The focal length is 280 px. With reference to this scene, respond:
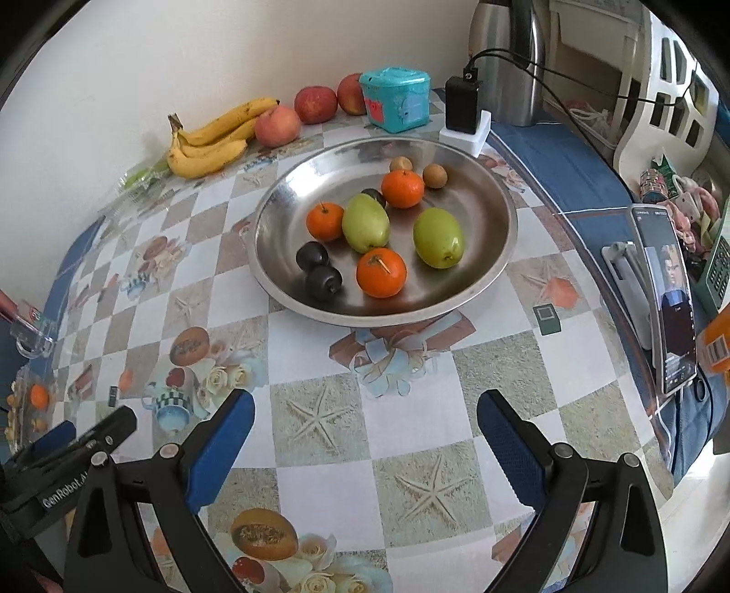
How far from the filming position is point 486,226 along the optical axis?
0.220m

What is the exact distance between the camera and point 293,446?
0.564 feet

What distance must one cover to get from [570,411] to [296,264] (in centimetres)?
25.2

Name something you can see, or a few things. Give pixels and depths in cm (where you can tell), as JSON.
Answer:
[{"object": "phone", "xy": [671, 297]}, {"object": "tablecloth", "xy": [320, 365], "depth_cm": 19.8}, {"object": "metal bowl", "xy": [484, 274], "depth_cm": 17.4}, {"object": "steel thermos", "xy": [503, 93], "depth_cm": 29.1}]

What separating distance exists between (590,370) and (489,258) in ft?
0.392

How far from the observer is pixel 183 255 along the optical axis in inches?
11.29

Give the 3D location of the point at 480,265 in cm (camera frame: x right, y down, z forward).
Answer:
(9.0, -3.7, 20.2)

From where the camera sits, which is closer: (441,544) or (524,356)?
(441,544)

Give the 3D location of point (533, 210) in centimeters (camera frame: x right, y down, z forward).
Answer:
(17.2, -10.5, 23.4)

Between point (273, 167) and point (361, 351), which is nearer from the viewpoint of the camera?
point (361, 351)

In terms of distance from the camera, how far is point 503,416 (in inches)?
3.29

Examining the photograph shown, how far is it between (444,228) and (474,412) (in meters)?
0.131

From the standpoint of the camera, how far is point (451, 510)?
0.136m

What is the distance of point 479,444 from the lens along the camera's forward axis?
0.154 metres

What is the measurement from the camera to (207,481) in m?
0.063

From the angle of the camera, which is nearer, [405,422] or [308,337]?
[405,422]

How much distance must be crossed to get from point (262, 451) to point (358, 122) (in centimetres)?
45.2

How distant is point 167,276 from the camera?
0.910ft
